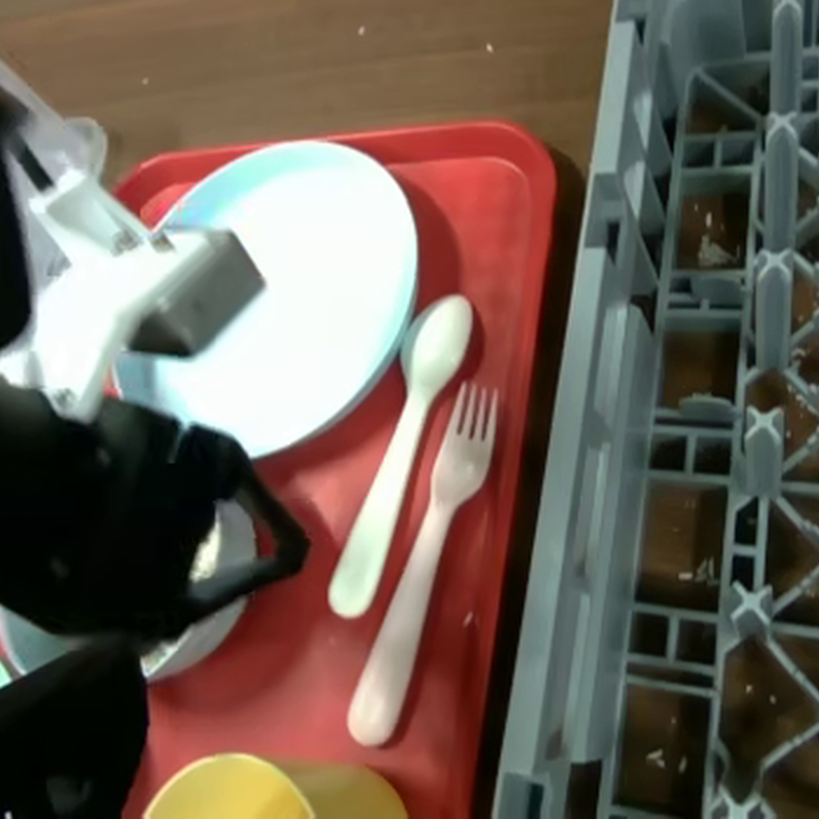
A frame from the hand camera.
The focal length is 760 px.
side shift to align with the red tray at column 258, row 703 (centimeters; count right as positive):
-11.1
side shift to align with the white fork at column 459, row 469 (centimeters; positive means right):
-2.3
gripper approach offset of the white fork (centimeters):
22.0
distance from camera to the red tray (centimeters):
33.2
